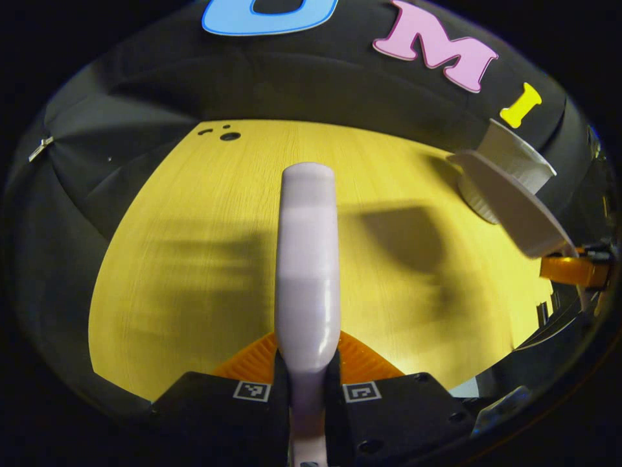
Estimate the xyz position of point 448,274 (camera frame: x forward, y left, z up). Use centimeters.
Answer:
(25.7, -20.7, -6.8)

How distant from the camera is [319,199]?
12.8 centimetres

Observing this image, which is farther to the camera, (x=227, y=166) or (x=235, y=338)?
(x=227, y=166)

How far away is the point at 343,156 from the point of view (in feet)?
1.34

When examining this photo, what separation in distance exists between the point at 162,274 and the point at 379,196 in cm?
36.0

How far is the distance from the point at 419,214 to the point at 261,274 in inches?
11.02

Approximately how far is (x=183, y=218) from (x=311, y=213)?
0.790 ft

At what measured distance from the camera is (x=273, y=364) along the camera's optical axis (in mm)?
87

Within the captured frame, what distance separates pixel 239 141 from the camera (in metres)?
0.42

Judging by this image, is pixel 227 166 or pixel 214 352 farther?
pixel 227 166

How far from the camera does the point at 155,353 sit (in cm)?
14.8

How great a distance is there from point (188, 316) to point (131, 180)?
56.3cm

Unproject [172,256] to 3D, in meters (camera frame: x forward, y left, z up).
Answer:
(0.230, 0.185, -0.034)

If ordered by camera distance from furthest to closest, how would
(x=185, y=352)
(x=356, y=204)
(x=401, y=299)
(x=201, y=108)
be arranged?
(x=201, y=108) > (x=356, y=204) > (x=401, y=299) > (x=185, y=352)

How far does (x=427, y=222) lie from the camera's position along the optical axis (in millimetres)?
317

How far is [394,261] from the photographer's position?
0.26m

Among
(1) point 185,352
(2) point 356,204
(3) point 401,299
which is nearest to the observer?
(1) point 185,352

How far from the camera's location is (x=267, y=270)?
23.7 cm

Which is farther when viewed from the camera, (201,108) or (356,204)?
(201,108)

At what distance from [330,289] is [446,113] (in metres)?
0.65

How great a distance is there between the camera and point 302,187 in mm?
132

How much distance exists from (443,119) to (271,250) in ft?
2.06

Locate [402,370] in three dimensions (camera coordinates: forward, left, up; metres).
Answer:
(0.171, -0.108, -0.178)
